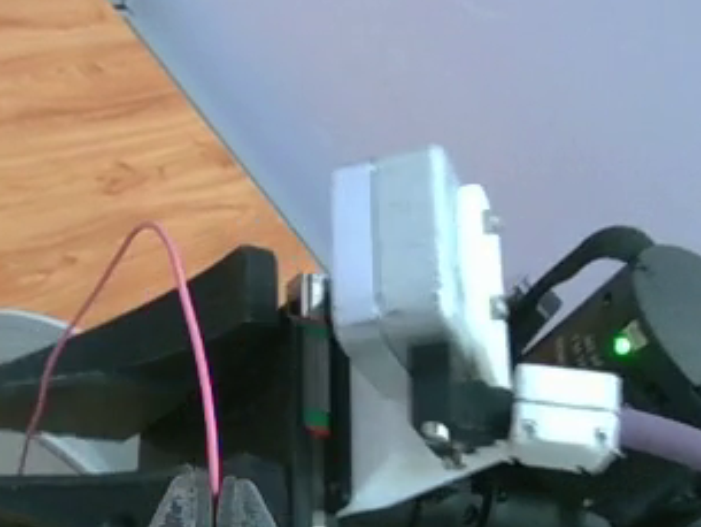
Input: Compare the depth of the point at (x=681, y=408) and the point at (x=463, y=67). Which is farther? Tell me briefly.
Output: The point at (x=463, y=67) is more distant.
Input: Camera distance of the point at (x=412, y=509)? Tell me briefly.
Output: Around 268 millimetres.
Input: Is the point at (x=449, y=231) more remote from the camera than the point at (x=44, y=304)?
Output: No.
Input: How far from the point at (x=449, y=231) is the point at (x=44, y=304)? Tell me briefly.
Output: The distance is about 550 millimetres.
Input: Is the point at (x=391, y=272) in excess of 500 millimetres from the lens?
Output: No.
Input: How far do you reckon the point at (x=463, y=67) is from the point at (x=543, y=21)? Tell me briefly.
Output: Somewhere around 80 millimetres.
Input: How far away does the point at (x=543, y=21) sit from the point where this was shot? Tell me briefly.
Output: Approximately 891 millimetres.
